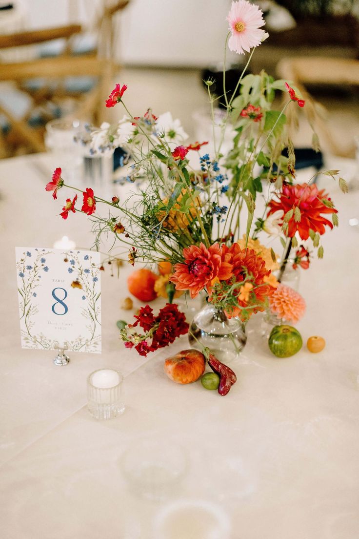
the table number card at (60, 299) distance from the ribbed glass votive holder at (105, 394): 0.2 m
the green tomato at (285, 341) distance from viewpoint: 1.3 m
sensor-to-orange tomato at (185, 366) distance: 1.3 m
